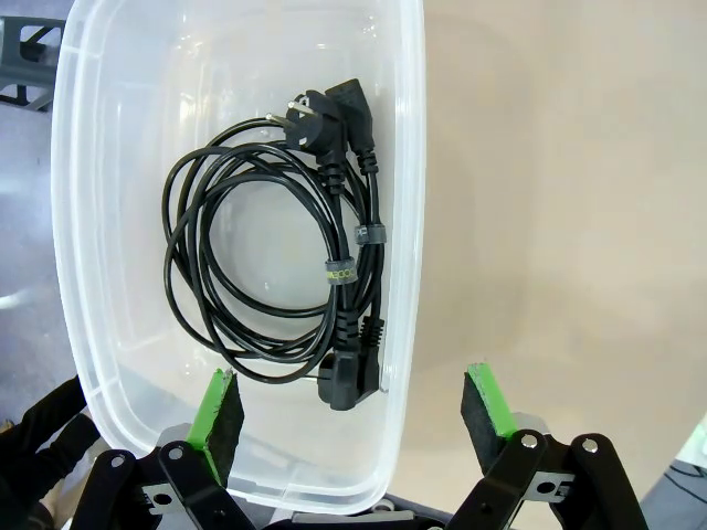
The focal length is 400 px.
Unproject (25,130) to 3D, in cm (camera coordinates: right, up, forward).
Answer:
(-148.3, 65.0, 130.3)

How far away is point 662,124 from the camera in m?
0.23

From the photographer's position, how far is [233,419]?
0.12 metres

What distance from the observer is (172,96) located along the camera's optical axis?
26.7 cm

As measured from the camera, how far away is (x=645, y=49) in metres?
0.21

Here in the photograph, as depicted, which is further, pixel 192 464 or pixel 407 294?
pixel 407 294

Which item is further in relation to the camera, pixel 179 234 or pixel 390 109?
pixel 179 234

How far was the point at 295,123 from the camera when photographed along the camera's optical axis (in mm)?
224

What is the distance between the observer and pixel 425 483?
0.33 metres

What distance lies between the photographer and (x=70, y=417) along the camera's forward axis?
3.583ft

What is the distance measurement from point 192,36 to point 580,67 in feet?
0.95

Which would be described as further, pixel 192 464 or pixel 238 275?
pixel 238 275

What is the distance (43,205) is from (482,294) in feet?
6.02

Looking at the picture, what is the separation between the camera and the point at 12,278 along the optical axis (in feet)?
4.96

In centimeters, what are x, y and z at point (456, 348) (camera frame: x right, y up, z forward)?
(8.1, -5.8, 29.8)

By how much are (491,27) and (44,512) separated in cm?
193.6

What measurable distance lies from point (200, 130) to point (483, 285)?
9.53 inches
